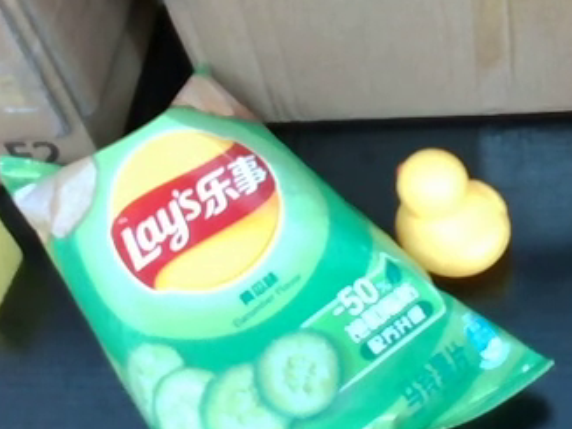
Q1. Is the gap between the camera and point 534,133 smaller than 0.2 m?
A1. No

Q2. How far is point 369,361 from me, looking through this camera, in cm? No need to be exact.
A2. 38

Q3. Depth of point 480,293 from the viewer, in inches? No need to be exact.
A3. 17

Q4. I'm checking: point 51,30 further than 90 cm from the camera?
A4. No

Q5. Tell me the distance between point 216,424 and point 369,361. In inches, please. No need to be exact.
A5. 2

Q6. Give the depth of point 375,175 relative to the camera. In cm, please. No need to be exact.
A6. 48

